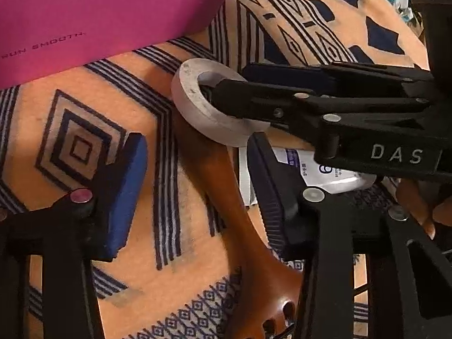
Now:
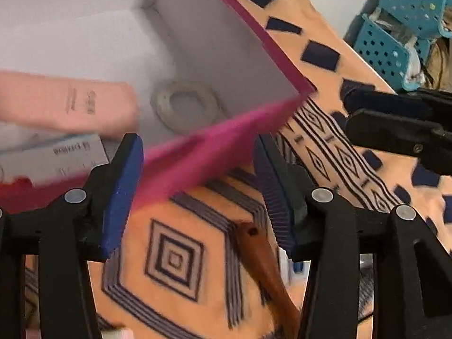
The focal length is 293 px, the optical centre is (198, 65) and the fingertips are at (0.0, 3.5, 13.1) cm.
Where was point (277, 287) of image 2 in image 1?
[235, 208]
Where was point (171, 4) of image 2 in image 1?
out of view
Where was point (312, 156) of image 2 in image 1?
[286, 37]
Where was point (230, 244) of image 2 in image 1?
[165, 134]
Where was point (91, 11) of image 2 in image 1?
out of view
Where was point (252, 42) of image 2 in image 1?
out of view
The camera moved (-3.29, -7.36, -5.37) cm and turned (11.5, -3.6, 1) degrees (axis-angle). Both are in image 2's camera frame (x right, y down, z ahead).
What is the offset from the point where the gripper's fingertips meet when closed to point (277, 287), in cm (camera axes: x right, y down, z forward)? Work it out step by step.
Match in image 1: (235, 208)
Lens distortion: too large to triangulate
Depth ≈ 17.1 cm
Right of the camera ≈ 6.1 cm
Down from the camera ≈ 17.1 cm
From the fingertips = (right, down, depth) - fingertips = (6.1, 17.1, 17.1) - (0.0, 3.5, 13.1) = (6.1, 13.6, 4.0) cm
Between the fingers? no
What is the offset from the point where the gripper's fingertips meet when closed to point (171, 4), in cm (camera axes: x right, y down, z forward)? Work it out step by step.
Match in image 1: out of view, so can't triangulate
Depth ≈ 34.3 cm
Right of the camera = (x - centre x) * depth / focal length = (171 - 198) * 34.3 / 293 = -3.2 cm
Down from the camera = (y - centre y) * depth / focal length = (4 - 65) * 34.3 / 293 = -7.1 cm
From the fingertips = (right, down, depth) - fingertips = (-3.2, -7.1, 34.3) - (0.0, 3.5, 13.1) = (-3.2, -10.6, 21.2) cm
Between the fingers? no
